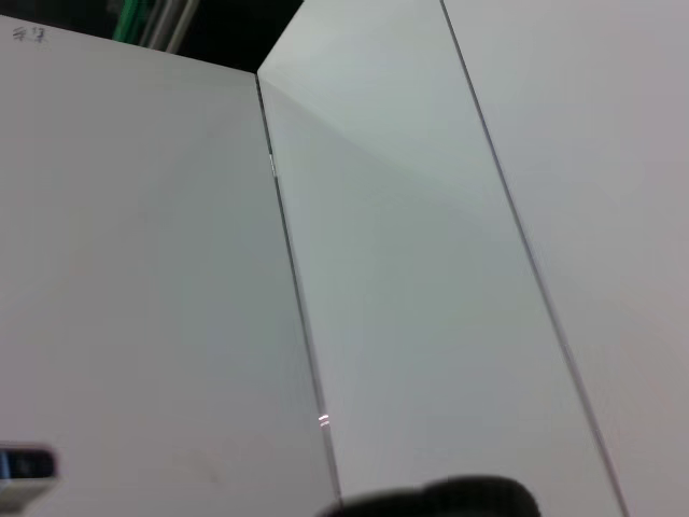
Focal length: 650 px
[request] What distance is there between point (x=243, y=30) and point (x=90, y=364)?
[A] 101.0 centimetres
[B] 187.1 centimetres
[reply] [B]
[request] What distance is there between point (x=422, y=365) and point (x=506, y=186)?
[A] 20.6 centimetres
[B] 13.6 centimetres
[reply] [A]
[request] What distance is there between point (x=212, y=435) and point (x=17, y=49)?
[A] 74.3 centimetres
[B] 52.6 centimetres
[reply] [B]
